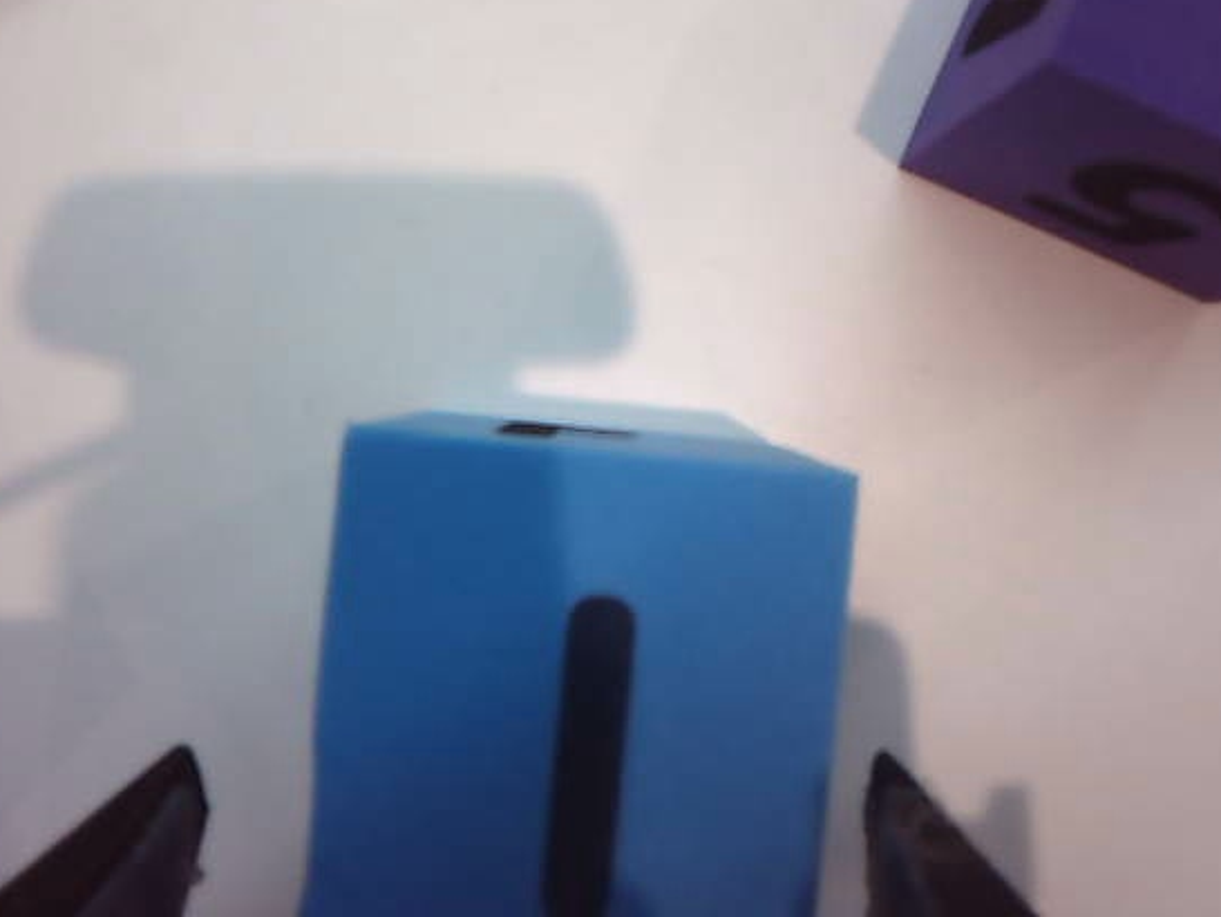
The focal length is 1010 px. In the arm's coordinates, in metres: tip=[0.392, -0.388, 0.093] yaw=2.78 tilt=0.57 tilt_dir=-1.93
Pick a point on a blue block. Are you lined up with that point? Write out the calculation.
Blue block: at (582, 636)
Going straight down, the gripper lands at: (530, 789)
Offset right in the image ≈ 0.004 m
Offset up in the image ≈ 0.014 m
Image right, in the arm's axes = (cos(yaw), sin(yaw)) = (cos(2.78), sin(2.78)) = (-0.935, 0.354)
Image up, in the arm's axes = (-sin(yaw), cos(yaw)) = (-0.354, -0.935)
Move = offset right × image right + offset up × image up = 0.004 × (-0.935, 0.354) + 0.014 × (-0.354, -0.935) = (-0.009, -0.012) m
New position = tip + move = (0.392, -0.388) + (-0.009, -0.012) = (0.383, -0.400) m
Distance to move = √((-0.009)² + (-0.012)²) = 0.015 m
Lined up (within 0.02 m)? 0.015 < 0.02, so yes
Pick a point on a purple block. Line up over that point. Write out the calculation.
Purple block: at (1130, 95)
Going straight down, the gripper lands at: (530, 789)
Offset right in the image ≈ 0.056 m
Offset up in the image ≈ 0.067 m
Image right, in the arm's axes = (cos(yaw), sin(yaw)) = (cos(2.78), sin(2.78)) = (-0.935, 0.354)
Image up, in the arm's axes = (-sin(yaw), cos(yaw)) = (-0.354, -0.935)
Move = offset right × image right + offset up × image up = 0.056 × (-0.935, 0.354) + 0.067 × (-0.354, -0.935) = (-0.076, -0.043) m
New position = tip + move = (0.392, -0.388) + (-0.076, -0.043) = (0.316, -0.431) m
Distance to move = √((-0.076)² + (-0.043)²) = 0.087 m
Lined up before moving (within 0.02 m)? 0.087 ≥ 0.02, so no
